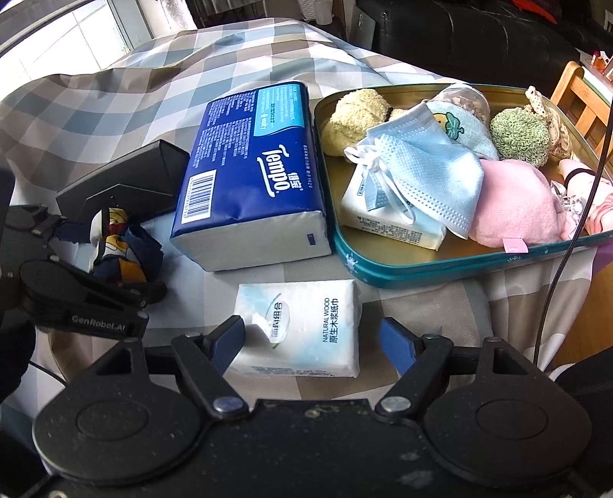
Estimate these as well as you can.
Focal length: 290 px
How far apart are the point at (304, 59) and the point at (222, 95) in real space, point to point? 130 millimetres.
how much further back is the point at (304, 59) compared to the point at (358, 110) 144 millimetres.
Depth-wise, the point at (305, 279) or the point at (489, 77): which comes first? The point at (305, 279).
In this picture, how far from the camera is the point at (222, 95)? 324 millimetres.
Along the viewing direction, how far away is the point at (311, 386)? 159 millimetres.
